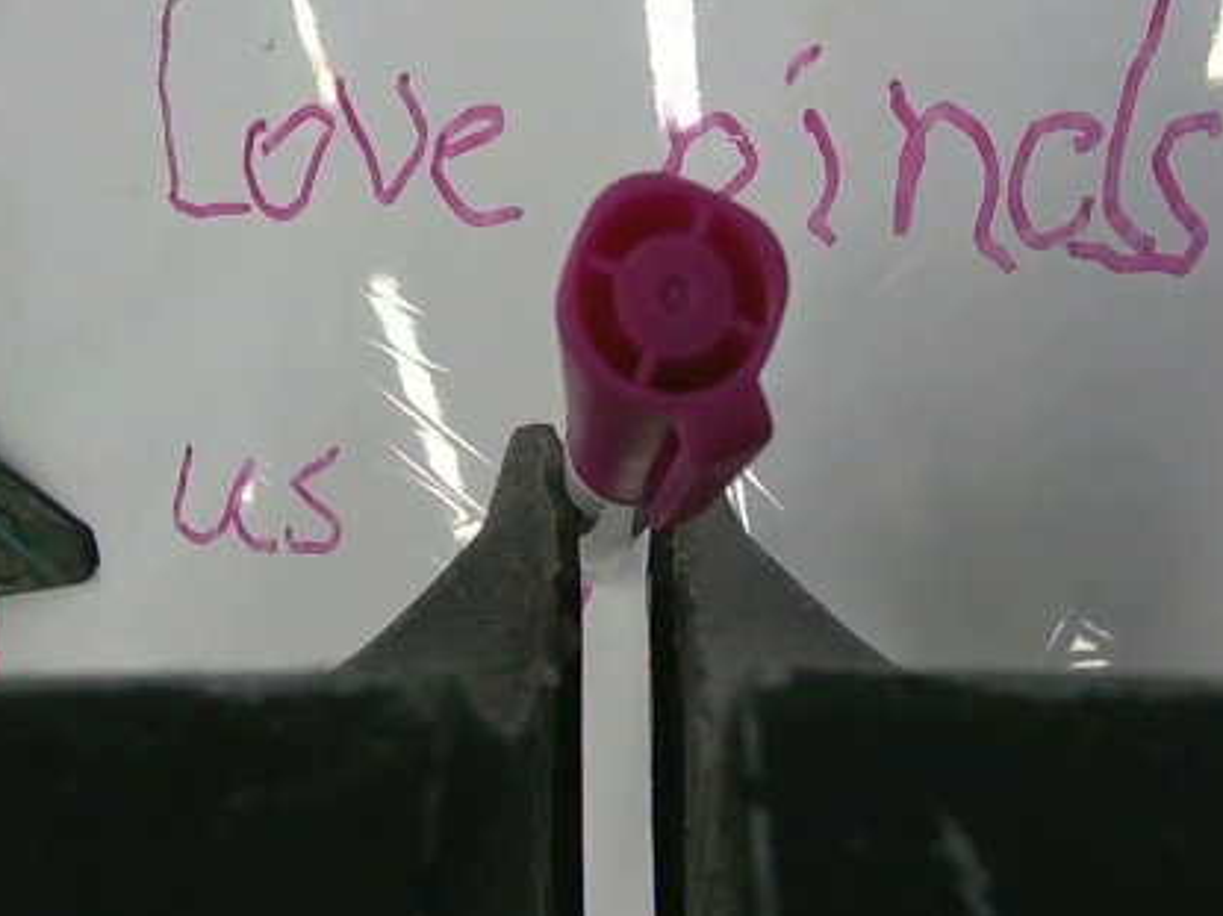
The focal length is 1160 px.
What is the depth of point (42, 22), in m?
0.26
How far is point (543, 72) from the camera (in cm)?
20.7
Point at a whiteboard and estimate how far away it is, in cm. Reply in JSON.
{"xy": [1168, 181], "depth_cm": 16.5}
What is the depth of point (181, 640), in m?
0.27
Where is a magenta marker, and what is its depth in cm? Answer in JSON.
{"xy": [673, 293], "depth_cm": 6.2}
